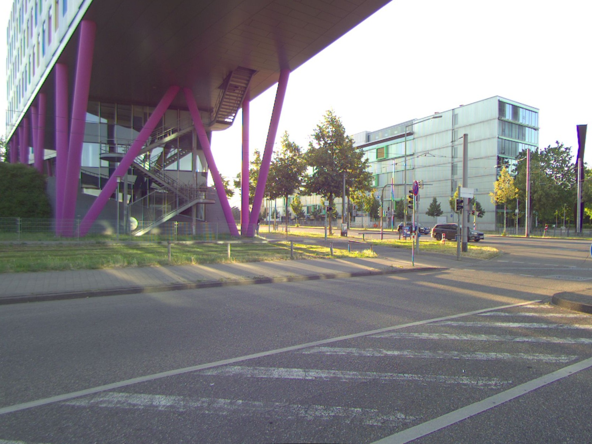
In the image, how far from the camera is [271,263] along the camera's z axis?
495 inches

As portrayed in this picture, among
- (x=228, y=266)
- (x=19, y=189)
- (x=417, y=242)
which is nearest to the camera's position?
(x=228, y=266)

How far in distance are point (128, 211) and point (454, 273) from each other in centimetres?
2552

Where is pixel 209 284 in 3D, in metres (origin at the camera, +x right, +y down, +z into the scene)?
(-2.20, 1.53, 9.37)

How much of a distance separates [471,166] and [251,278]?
78.0 m

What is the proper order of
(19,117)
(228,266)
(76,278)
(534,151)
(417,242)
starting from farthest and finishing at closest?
(534,151)
(19,117)
(417,242)
(228,266)
(76,278)

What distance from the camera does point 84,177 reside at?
33859 mm

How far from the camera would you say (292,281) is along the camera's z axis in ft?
32.2

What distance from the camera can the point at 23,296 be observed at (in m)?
7.54

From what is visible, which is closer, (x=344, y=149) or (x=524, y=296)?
(x=524, y=296)

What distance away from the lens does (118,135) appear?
112 ft

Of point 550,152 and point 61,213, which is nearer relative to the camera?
point 61,213

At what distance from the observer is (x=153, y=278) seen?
943cm

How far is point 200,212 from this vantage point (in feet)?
120

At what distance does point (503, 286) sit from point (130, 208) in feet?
107

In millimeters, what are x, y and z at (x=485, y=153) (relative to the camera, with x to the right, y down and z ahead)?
(39030, -13563, 73577)

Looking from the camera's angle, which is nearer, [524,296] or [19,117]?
[524,296]

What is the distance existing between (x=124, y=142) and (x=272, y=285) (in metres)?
26.1

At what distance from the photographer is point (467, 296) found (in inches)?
307

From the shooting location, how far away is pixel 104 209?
33.0 m

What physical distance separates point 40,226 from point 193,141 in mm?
13435

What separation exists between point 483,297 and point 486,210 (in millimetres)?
74813

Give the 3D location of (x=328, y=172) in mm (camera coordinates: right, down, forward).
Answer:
(3291, -4897, 37160)
